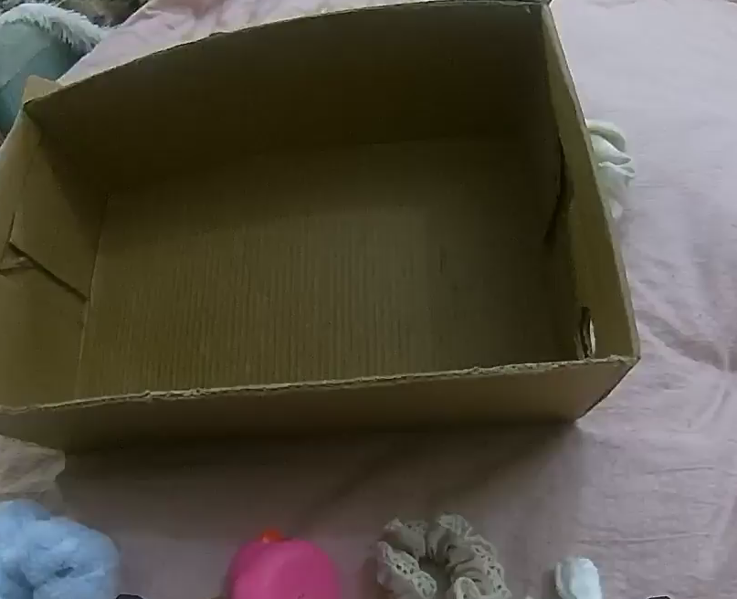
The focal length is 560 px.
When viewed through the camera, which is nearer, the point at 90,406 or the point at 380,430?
the point at 90,406

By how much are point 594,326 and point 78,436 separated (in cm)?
23.2

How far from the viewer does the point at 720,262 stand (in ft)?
0.975

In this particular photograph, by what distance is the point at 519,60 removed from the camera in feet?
0.867

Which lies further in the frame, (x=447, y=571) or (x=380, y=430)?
(x=380, y=430)

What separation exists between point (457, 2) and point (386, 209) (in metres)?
0.123

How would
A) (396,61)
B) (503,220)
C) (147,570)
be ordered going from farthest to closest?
(503,220) > (396,61) > (147,570)

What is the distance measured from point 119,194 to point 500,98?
9.77 inches

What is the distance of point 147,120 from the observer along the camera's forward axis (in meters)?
0.300

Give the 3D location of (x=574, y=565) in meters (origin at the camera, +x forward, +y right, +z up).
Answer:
(0.171, 0.073, -0.090)

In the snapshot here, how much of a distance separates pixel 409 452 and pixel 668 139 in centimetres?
33.9

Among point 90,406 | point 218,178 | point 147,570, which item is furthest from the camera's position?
point 218,178

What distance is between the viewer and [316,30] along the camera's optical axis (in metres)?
0.254

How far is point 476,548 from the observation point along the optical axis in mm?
191

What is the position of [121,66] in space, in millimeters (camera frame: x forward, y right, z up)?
(261, -127, 131)

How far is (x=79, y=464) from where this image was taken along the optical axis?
261 mm

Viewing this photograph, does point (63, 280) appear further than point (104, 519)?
Yes

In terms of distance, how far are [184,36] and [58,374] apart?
0.685 metres

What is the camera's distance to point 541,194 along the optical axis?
0.937 feet

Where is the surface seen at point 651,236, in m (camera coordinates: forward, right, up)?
(0.320, 0.173, 0.048)

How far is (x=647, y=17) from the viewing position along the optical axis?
0.699m

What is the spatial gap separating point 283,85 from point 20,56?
0.491 m

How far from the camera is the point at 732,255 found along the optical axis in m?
0.299
